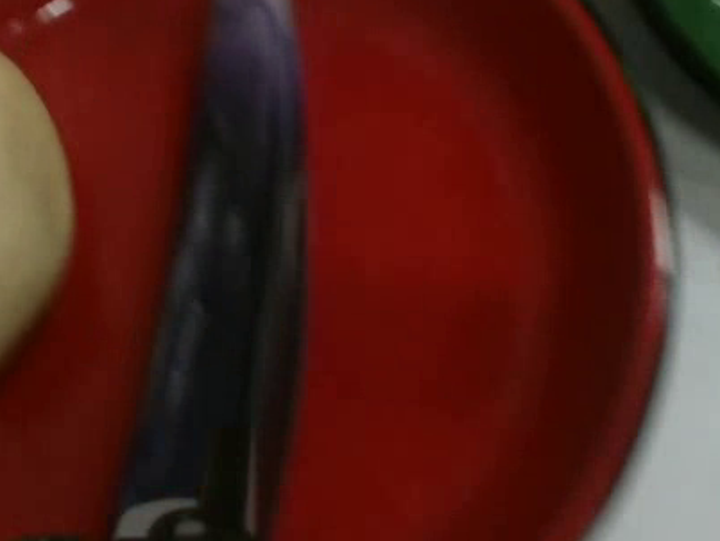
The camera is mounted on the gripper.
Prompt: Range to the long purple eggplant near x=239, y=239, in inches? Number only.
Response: 10.9

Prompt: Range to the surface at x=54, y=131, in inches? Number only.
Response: 11.9

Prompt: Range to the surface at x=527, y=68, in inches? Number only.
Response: 11.6

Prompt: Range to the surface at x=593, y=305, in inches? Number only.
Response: 10.9

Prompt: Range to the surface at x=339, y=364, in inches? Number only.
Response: 11.5

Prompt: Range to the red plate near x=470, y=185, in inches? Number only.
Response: 11.9

